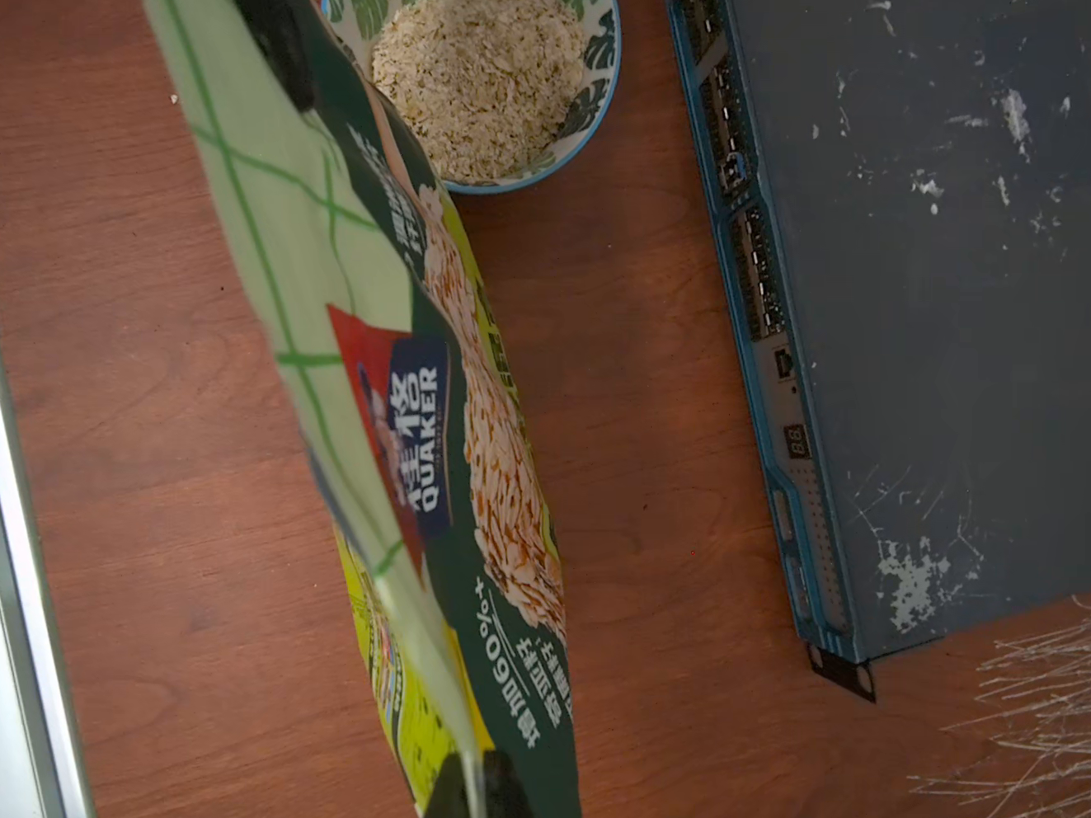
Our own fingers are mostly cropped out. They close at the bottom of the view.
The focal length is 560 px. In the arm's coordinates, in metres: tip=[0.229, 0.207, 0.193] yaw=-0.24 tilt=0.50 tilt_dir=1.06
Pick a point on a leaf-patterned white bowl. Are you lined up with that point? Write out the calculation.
Leaf-patterned white bowl: pixel (359, 25)
Where the gripper would land: (431, 587)
Error right in the image ≈ -0.036 m
Error up in the image ≈ 0.241 m
Image right, in the arm's axes = (cos(yaw), sin(yaw)) = (cos(-0.24), sin(-0.24)) = (0.971, -0.238)
Image up, in the arm's axes = (-sin(yaw), cos(yaw)) = (0.238, 0.971)
Move = error right × image right + error up × image up = -0.036 × (0.971, -0.238) + 0.241 × (0.238, 0.971) = (0.022, 0.243) m
Goal = tip + move = (0.229, 0.207) + (0.022, 0.243) = (0.251, 0.450) m
Length of the move = √(0.022² + 0.243²) = 0.244 m
Lined up (within 0.02 m)? 0.244 ≥ 0.02, so no
